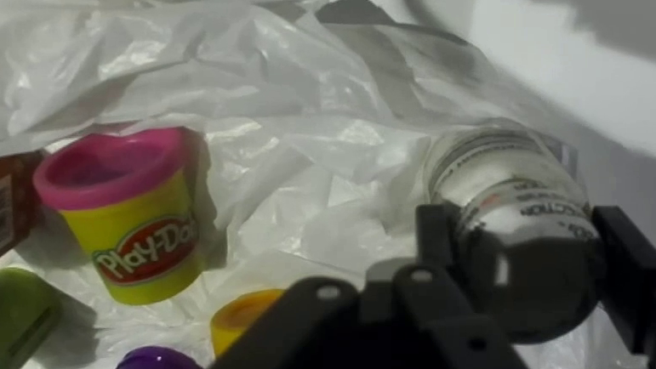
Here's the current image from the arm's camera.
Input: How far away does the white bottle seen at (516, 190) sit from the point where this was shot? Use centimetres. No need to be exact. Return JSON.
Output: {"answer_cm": 15}
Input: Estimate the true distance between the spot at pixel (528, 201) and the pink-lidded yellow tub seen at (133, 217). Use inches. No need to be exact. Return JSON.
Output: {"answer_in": 5}
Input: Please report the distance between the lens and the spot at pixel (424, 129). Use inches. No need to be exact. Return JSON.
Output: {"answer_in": 8}
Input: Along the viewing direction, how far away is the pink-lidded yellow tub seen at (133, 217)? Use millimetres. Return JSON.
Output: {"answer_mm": 225}
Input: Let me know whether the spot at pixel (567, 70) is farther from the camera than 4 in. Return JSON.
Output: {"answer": true}
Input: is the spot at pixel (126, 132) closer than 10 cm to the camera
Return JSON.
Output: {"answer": false}
